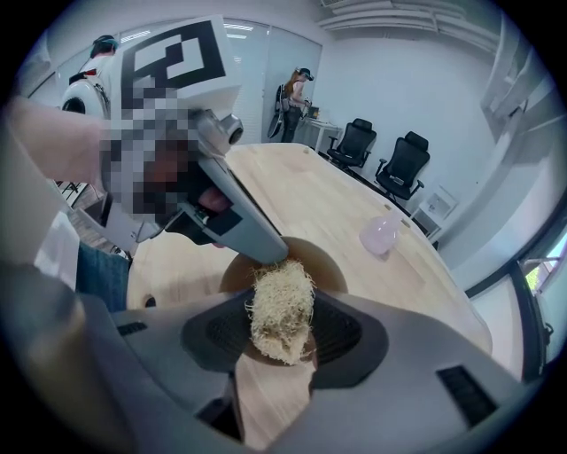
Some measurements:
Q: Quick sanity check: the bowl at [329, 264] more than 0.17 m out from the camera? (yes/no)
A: No
